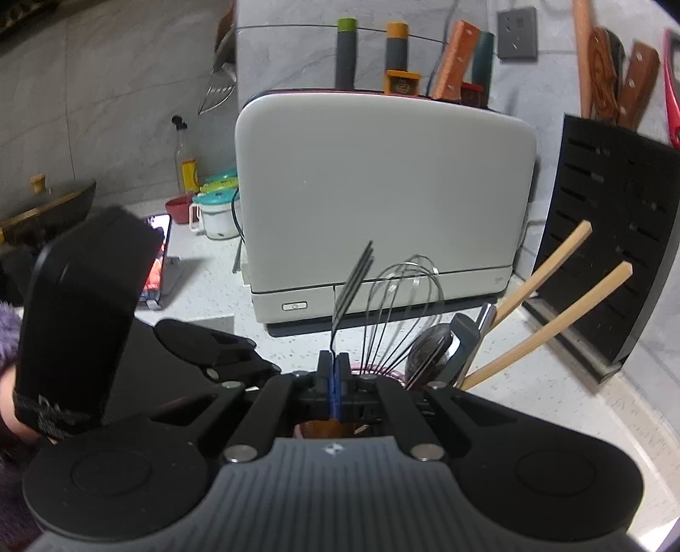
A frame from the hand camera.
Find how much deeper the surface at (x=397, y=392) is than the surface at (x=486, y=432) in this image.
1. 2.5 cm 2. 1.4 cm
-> 1
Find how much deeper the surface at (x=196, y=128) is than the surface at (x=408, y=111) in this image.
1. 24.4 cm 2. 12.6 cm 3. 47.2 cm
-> 3
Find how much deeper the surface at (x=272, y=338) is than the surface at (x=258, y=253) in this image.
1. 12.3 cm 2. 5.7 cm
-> 2
